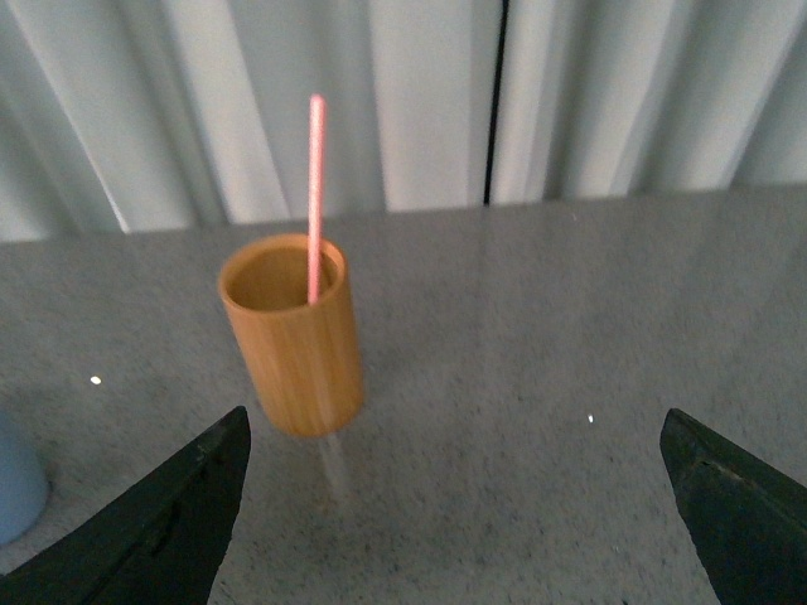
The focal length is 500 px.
Q: pointing at the blue cup seen at (x=23, y=484): required horizontal and vertical move
[m]
A: Left 0.250 m, down 0.185 m
Q: How far forward of the tool tip is the blue cup seen at (x=23, y=484), along the tool axis, in m?
A: ~0.141 m
